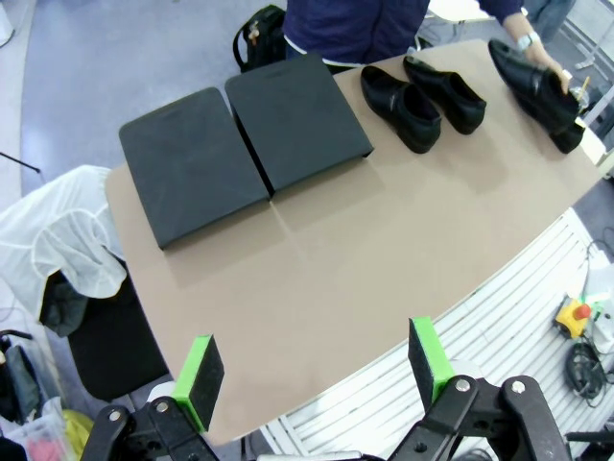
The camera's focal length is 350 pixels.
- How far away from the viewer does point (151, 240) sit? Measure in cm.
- approximately 62.3 centimeters
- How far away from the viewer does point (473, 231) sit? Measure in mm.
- approximately 668 millimeters
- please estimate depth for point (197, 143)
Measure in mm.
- approximately 594 millimeters
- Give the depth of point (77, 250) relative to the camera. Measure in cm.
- approximately 92.7 centimeters
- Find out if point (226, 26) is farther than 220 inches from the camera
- no
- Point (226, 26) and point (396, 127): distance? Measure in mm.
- approximately 2217 millimeters
